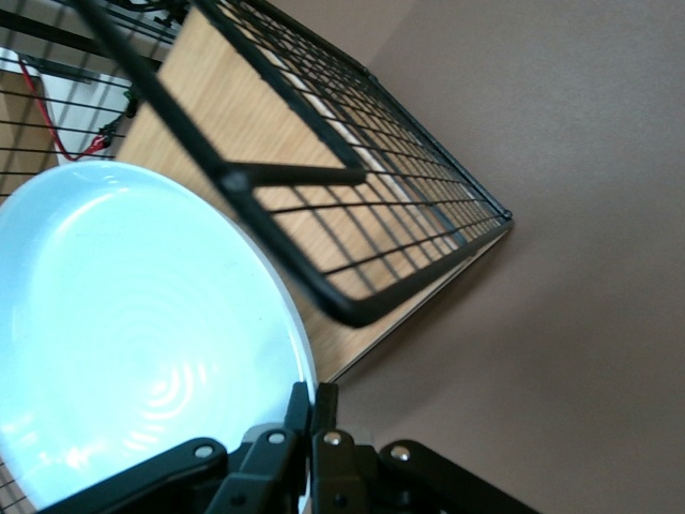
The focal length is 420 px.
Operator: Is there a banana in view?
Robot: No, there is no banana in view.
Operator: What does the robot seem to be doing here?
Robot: It seems to be gripping a dish by its rim, perhaps to move it to or from the black wire rack.
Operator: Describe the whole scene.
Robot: A black gripper at the bottom of the view is at the rim of a shiny, pale blue-white round dish. Behind it, a black wire rack or basket sits on a light wood-grain surface, with a red cable and some dark wiring at the upper left. A plain grey-brown surface fills the right side.
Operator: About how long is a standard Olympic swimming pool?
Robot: An Olympic swimming pool is 50 metres long.
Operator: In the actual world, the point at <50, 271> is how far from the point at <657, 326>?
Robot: 34 centimeters
